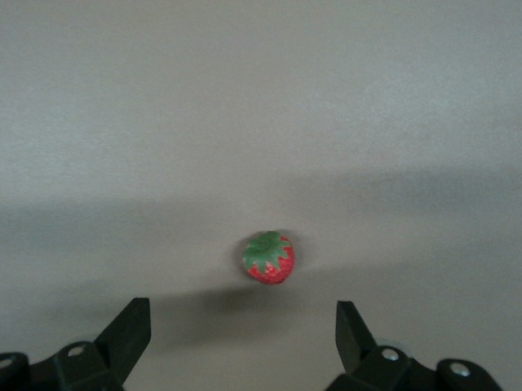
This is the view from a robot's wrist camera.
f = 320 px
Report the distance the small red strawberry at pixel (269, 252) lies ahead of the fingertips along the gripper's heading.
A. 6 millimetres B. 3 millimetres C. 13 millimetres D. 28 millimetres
D
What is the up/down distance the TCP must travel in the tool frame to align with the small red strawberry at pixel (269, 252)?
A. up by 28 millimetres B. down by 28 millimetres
A
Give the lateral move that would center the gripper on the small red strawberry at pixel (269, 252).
Right by 14 millimetres
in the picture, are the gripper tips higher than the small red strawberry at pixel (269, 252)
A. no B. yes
A
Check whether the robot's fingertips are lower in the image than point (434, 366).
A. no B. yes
A
